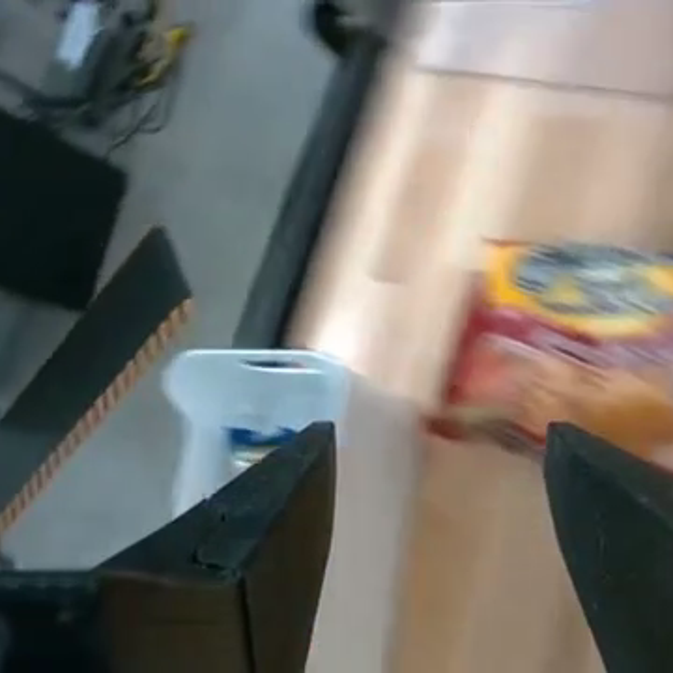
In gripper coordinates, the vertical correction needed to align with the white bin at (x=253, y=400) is 10.6 cm down.
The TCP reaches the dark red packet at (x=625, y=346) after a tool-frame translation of 8.8 cm right, 3.2 cm down and 13.9 cm forward.
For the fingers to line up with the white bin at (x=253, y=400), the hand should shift 9.3 cm left.
